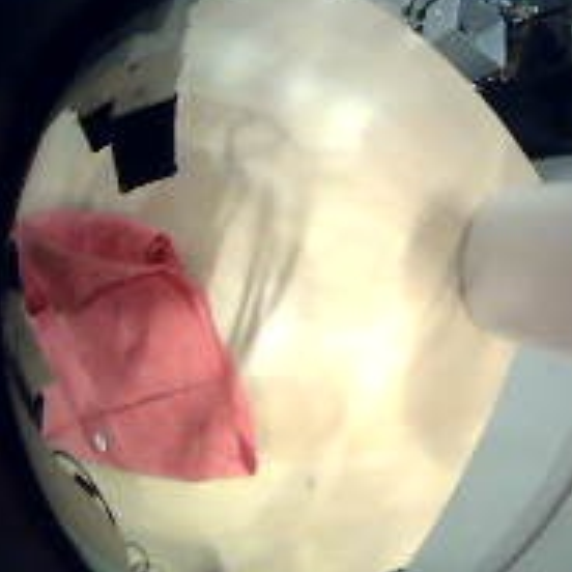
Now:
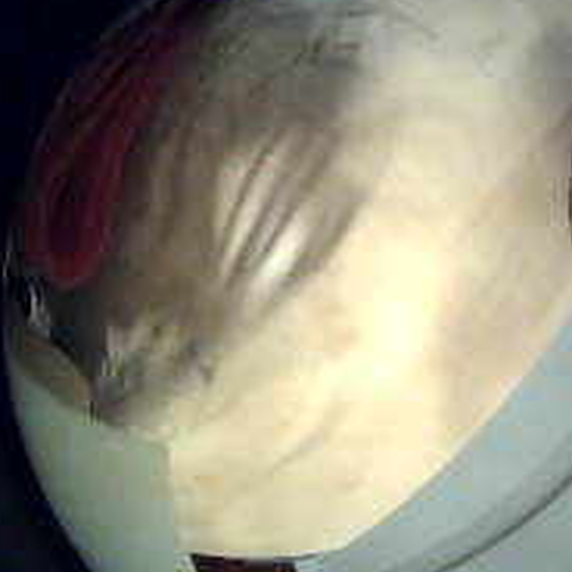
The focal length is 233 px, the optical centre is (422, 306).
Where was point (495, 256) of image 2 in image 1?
[426, 377]
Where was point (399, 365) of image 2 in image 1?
[393, 443]
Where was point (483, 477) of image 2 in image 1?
[512, 478]
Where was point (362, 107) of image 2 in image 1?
[334, 370]
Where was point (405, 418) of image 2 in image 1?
[409, 464]
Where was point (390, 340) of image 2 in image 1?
[384, 436]
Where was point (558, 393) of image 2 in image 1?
[552, 390]
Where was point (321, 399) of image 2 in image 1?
[361, 470]
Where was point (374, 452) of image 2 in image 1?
[398, 487]
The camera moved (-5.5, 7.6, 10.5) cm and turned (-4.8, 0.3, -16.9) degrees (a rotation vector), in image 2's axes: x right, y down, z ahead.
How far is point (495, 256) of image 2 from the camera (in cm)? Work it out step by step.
In image 1: (426, 377)
Lens distortion: small
Without the rotation = (426, 377) rotated by (4.8, -0.3, 16.9) degrees = (407, 354)
Parallax in y = 354 - 256 = 98 px
Pixels from centre = 354 - 306 = 48 px
Depth = (focal length * move down - pixels from centre * move ahead) / parallax = (233 * 7.6 - 48 * 10.5) / 98 = (1770.8 - 504) / 98 = 1266.8 / 98 = 12.9 cm
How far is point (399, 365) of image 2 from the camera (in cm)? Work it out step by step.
In image 1: (393, 443)
Lens distortion: too large to triangulate
Depth by eye ~ 12.2 cm
